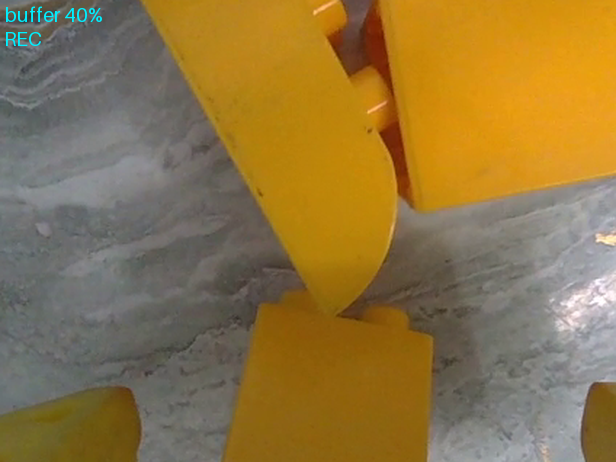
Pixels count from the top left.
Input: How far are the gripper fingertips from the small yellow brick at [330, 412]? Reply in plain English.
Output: About 0.5 centimetres from the small yellow brick at [330, 412].
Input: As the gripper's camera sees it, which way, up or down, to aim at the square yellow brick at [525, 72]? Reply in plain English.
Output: It's up.
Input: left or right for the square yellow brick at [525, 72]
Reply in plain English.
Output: Right for the square yellow brick at [525, 72].
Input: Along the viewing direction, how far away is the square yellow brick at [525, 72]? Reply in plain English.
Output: The depth is 7.8 centimetres.
